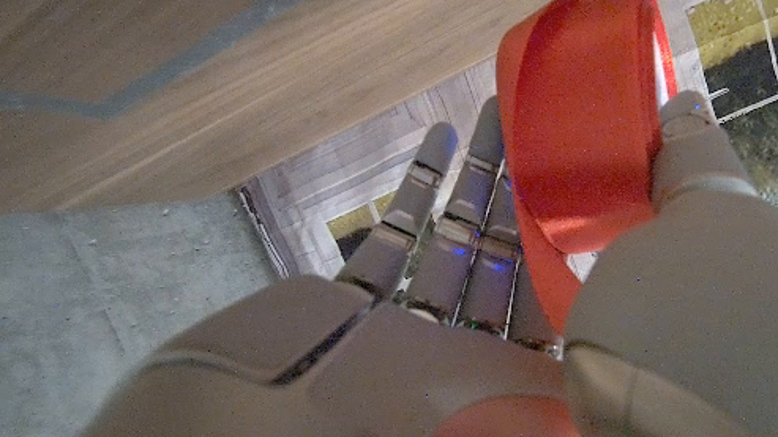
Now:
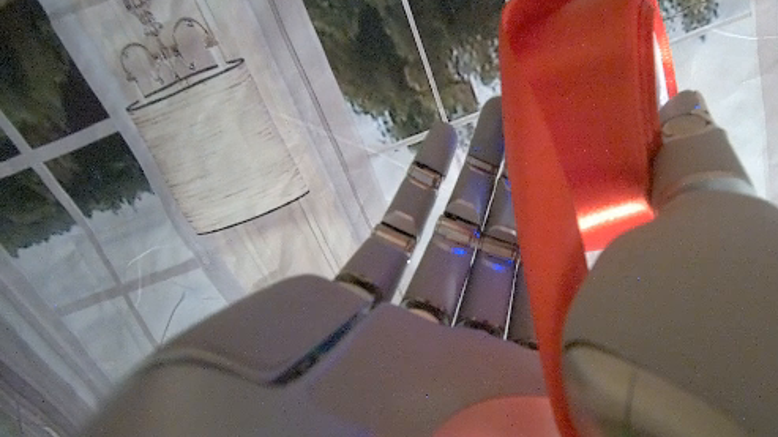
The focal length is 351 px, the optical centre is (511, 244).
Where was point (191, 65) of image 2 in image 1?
hidden
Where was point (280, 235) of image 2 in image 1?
hidden
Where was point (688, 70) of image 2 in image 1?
out of view
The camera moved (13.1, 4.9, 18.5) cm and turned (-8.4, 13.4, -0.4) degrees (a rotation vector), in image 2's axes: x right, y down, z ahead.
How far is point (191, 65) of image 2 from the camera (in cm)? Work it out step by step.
In image 1: hidden, so can't triangulate
Estimated depth: about 28.7 cm
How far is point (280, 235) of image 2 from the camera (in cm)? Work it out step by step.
In image 1: hidden, so can't triangulate
Estimated depth: about 33.5 cm
